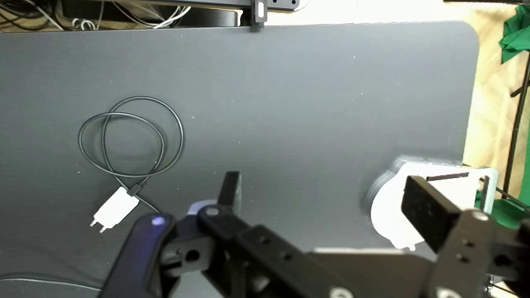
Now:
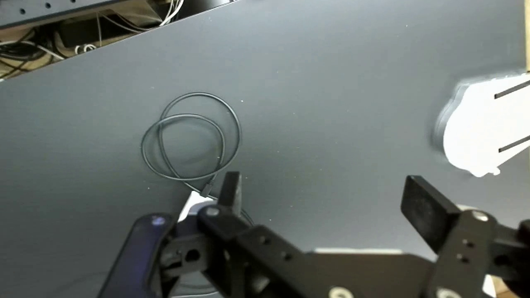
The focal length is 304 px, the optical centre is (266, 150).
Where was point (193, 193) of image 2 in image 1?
[120, 189]
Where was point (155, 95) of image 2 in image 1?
[110, 88]
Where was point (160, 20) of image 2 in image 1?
[162, 19]
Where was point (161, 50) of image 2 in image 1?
[127, 50]
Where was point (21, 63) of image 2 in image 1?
[15, 17]
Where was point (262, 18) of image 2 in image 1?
[231, 50]
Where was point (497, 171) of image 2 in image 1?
[413, 248]
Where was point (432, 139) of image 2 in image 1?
[363, 202]
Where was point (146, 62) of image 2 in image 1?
[110, 57]
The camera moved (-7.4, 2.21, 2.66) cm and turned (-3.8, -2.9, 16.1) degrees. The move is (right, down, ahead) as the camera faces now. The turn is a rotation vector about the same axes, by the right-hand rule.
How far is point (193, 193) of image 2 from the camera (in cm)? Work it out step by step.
Same point in image 1: (120, 189)
Lens distortion: small
Corrected for the turn = (120, 189) rotated by (3.8, 2.9, -16.1) degrees = (153, 204)
Disparity in x = 153 − 193 = -40 px
Pixels from centre = 153 − 266 = -113 px
Depth = (focal length × move right − pixels from centre × move ahead) ÷ disparity = (304 × (-7.4) − (-113) × 2.66) ÷ (-40) = (-2249.6 − (-300.58)) ÷ (-40) = -1949.02 ÷ (-40) = 48.7 cm
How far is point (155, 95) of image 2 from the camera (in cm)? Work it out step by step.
Same point in image 1: (110, 88)
Lens distortion: small
Corrected for the turn = (110, 88) rotated by (3.8, 2.9, -16.1) degrees = (114, 112)
Disparity in x = 114 − 155 = -41 px
Pixels from centre = 114 − 266 = -152 px
Depth = (focal length × move right − pixels from centre × move ahead) ÷ disparity = (304 × (-7.4) − (-152) × 2.66) ÷ (-41) = (-2249.6 − (-404.32)) ÷ (-41) = -1845.28 ÷ (-41) = 45.0 cm
